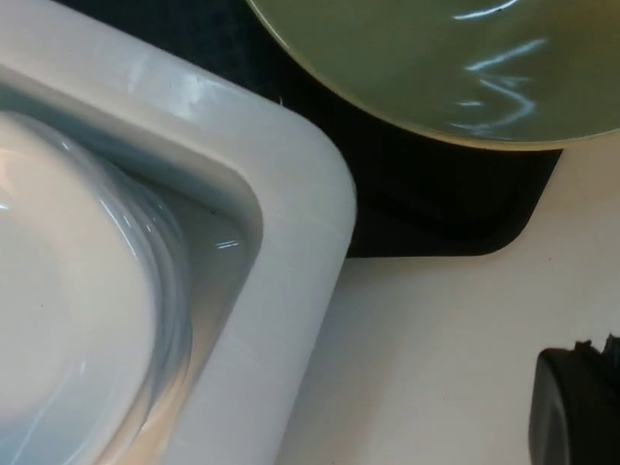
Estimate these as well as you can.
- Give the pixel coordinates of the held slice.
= can't see any held slice
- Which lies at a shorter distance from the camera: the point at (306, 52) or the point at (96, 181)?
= point at (96, 181)
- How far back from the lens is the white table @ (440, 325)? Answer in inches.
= 12.0
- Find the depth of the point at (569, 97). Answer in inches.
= 9.6
